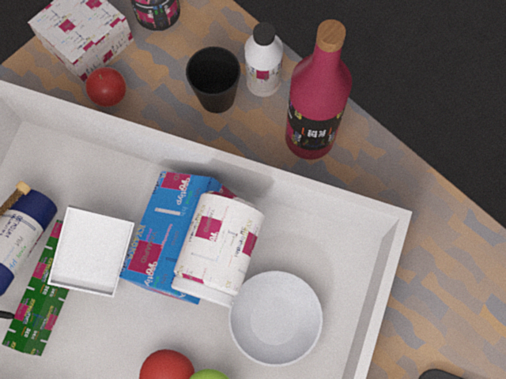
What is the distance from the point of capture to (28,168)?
943 millimetres

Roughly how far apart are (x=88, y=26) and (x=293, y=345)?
55.4cm

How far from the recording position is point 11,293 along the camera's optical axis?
0.888 metres

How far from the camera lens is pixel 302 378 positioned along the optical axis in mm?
850

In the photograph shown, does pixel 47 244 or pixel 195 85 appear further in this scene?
pixel 195 85

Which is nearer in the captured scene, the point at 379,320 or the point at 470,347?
the point at 379,320

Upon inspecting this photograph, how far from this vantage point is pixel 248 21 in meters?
1.016

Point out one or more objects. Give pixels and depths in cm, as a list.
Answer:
- bottle (318, 95): 75.1 cm
- jar (218, 248): 73.9 cm

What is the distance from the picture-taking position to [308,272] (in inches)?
35.15

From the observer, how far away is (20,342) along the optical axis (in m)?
0.821

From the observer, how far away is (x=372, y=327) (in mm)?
755

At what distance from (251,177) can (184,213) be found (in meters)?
0.102

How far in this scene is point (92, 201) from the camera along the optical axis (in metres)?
0.927

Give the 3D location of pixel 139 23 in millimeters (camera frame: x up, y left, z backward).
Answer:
(268, 183, -1007)

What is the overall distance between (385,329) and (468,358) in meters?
0.118

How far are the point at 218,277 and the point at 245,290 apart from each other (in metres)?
0.132

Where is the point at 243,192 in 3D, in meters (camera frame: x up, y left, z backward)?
(-0.004, 0.013, -0.925)
